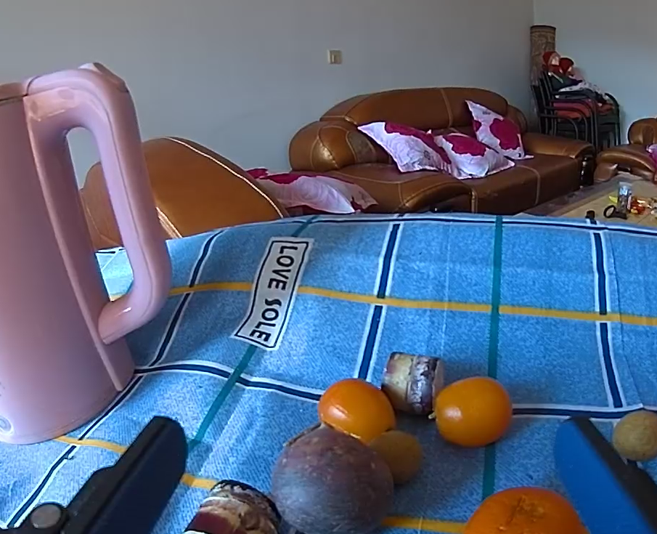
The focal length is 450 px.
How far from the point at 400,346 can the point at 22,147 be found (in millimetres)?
264

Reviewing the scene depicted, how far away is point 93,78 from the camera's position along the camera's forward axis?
0.672ft

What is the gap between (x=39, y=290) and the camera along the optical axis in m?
0.225

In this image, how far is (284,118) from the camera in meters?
2.451

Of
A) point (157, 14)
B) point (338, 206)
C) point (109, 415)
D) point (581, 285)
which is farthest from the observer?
point (157, 14)

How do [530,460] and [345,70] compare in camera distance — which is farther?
[345,70]

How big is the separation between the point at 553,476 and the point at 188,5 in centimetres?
242.5

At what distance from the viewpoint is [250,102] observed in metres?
2.300

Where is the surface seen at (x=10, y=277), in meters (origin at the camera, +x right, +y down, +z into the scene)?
(-0.185, 0.003, 0.209)

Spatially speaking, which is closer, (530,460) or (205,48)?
(530,460)

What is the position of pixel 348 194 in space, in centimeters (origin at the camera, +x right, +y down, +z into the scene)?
(6.4, -24.4, 148.3)

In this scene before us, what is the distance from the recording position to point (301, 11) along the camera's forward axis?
2313mm

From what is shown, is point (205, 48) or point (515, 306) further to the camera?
point (205, 48)

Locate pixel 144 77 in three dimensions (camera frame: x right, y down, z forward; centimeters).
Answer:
(-91.9, -93.4, 191.7)

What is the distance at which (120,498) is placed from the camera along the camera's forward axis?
7.2 centimetres

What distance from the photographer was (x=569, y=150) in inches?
113.64

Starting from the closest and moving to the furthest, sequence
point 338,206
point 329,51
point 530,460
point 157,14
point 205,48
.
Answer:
point 530,460 < point 338,206 < point 157,14 < point 205,48 < point 329,51

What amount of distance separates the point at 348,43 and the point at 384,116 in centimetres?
56.7

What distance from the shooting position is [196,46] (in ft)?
6.647

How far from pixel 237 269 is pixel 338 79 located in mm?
2532

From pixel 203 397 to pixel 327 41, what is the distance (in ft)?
8.694

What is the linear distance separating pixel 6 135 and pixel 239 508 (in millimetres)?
225

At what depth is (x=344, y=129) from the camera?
7.714 feet
